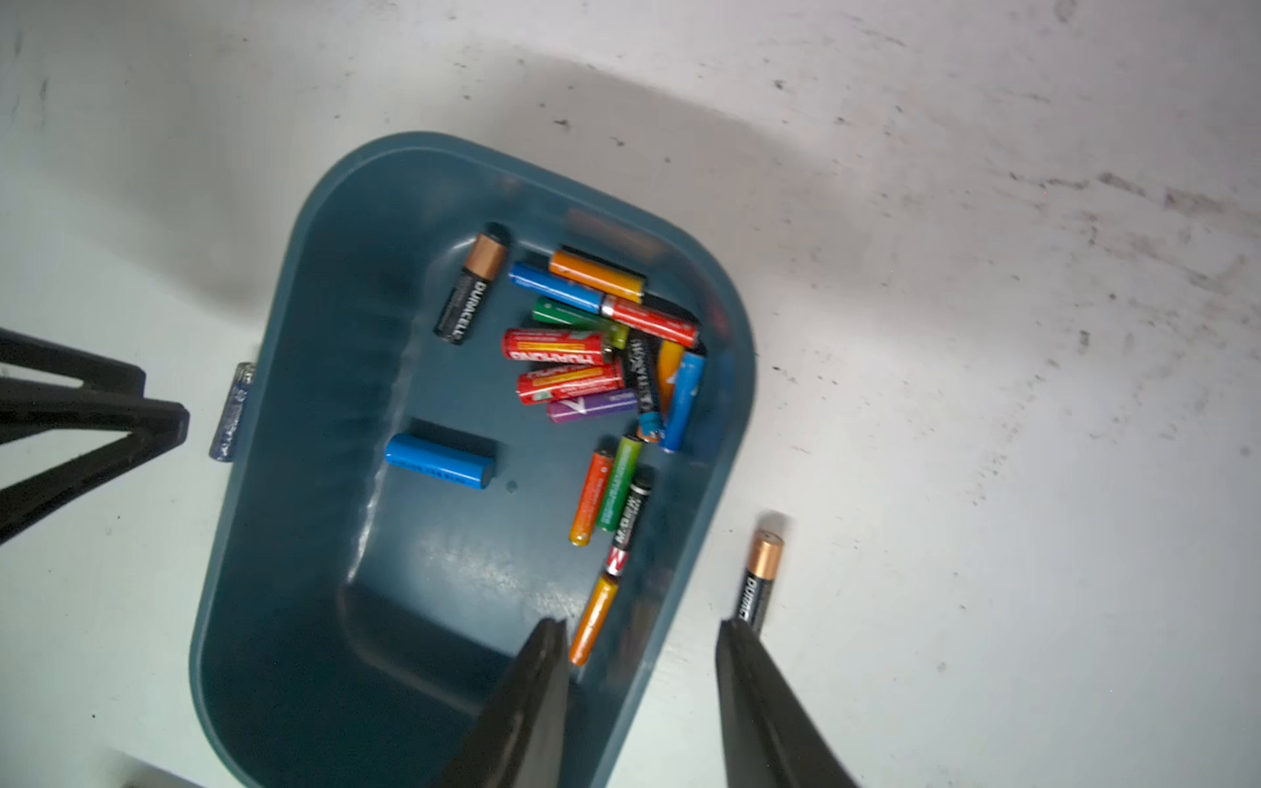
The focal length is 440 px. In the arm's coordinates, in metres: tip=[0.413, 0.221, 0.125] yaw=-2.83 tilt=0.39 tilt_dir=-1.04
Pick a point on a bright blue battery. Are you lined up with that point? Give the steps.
Bright blue battery: at (536, 280)
Going straight down, the gripper lands at: (653, 489)
Error right in the image ≈ -0.052 m
Error up in the image ≈ 0.088 m
Image right, in the arm's axes = (cos(yaw), sin(yaw)) = (cos(-2.83), sin(-2.83)) = (-0.952, -0.307)
Image up, in the arm's axes = (-sin(yaw), cos(yaw)) = (0.307, -0.952)
Move = error right × image right + error up × image up = -0.052 × (-0.952, -0.307) + 0.088 × (0.307, -0.952) = (0.077, -0.068) m
Target = tip + move = (0.413, 0.221) + (0.077, -0.068) = (0.490, 0.153) m
Distance to move = √(0.077² + (-0.068)²) = 0.103 m
Lined up (within 0.02 m)? 0.103 ≥ 0.02, so no
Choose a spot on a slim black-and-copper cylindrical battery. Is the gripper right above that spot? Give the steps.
Slim black-and-copper cylindrical battery: at (768, 546)
Going straight down, the gripper lands at: (653, 489)
Error right in the image ≈ 0.051 m
Error up in the image ≈ -0.021 m
Image right, in the arm's axes = (cos(yaw), sin(yaw)) = (cos(-2.83), sin(-2.83)) = (-0.952, -0.307)
Image up, in the arm's axes = (-sin(yaw), cos(yaw)) = (0.307, -0.952)
Move = error right × image right + error up × image up = 0.051 × (-0.952, -0.307) + (-0.021) × (0.307, -0.952) = (-0.055, 0.004) m
Target = tip + move = (0.413, 0.221) + (-0.055, 0.004) = (0.358, 0.225) m
Distance to move = √((-0.055)² + 0.004²) = 0.055 m
Lined up (within 0.02 m)? 0.055 ≥ 0.02, so no
